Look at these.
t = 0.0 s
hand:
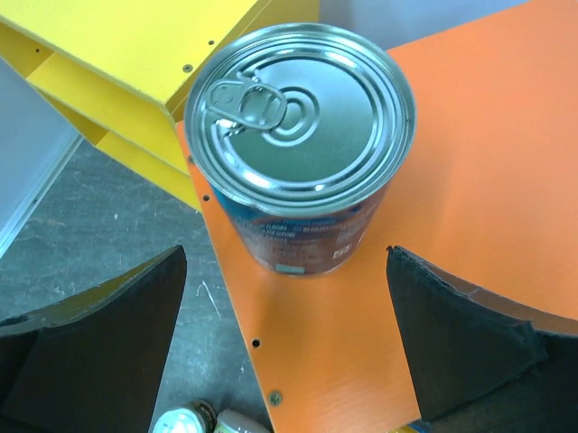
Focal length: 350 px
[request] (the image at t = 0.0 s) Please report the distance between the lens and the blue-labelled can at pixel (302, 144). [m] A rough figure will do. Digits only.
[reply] 0.13
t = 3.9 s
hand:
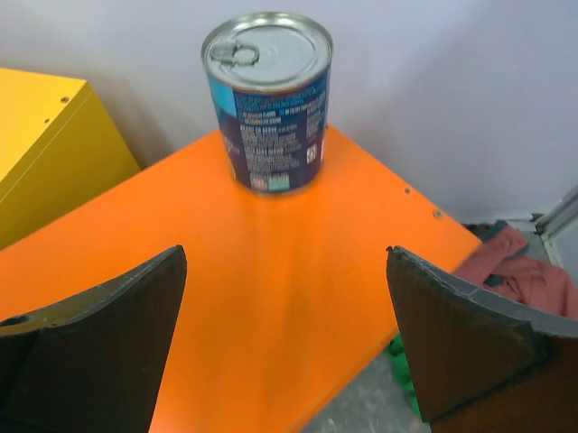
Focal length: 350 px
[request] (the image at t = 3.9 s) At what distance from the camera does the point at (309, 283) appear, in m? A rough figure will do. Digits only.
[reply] 0.26
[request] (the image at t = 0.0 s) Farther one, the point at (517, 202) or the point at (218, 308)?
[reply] point at (218, 308)
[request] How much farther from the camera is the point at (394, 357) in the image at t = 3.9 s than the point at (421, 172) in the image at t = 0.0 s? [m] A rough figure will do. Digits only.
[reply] 0.29
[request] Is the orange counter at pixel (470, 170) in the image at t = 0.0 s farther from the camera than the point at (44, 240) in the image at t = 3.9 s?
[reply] no
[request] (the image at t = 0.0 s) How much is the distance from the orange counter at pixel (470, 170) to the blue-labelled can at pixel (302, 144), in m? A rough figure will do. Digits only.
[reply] 0.16
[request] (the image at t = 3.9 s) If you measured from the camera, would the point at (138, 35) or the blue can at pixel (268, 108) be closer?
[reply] blue can at pixel (268, 108)
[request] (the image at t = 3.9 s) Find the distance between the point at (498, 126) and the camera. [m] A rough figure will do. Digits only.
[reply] 0.49
